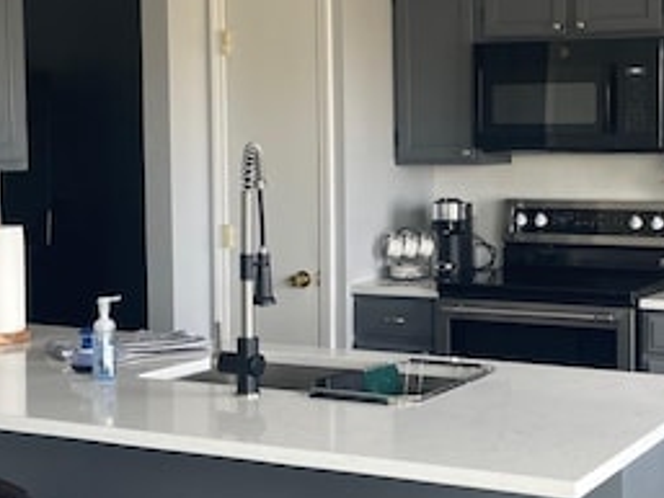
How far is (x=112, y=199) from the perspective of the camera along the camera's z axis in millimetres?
5364

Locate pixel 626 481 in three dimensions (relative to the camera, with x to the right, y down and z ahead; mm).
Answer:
(514, 408, 2256)

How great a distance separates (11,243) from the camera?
3.53 metres

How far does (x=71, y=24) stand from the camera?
553cm

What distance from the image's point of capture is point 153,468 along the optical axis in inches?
111

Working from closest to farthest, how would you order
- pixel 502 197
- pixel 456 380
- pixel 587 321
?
pixel 456 380, pixel 587 321, pixel 502 197

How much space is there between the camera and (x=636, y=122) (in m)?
4.60

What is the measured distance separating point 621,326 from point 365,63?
1402 millimetres

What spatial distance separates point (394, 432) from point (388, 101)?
286 centimetres

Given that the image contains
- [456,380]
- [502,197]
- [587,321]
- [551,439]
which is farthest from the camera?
[502,197]

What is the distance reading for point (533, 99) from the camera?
189 inches

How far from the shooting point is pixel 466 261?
5.08m

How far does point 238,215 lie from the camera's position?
196 inches

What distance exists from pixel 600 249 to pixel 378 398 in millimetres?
2532

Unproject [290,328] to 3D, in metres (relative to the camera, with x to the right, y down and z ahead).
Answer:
(-0.15, 0.30, 4.99)

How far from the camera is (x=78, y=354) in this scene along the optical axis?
3.14 meters

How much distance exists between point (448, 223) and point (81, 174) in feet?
5.01

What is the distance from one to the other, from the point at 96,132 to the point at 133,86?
29cm

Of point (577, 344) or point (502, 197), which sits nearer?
point (577, 344)

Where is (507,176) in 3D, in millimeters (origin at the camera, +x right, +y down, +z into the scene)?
(707, -291, 5237)

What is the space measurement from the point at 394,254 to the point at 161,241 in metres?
0.86

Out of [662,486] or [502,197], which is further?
[502,197]
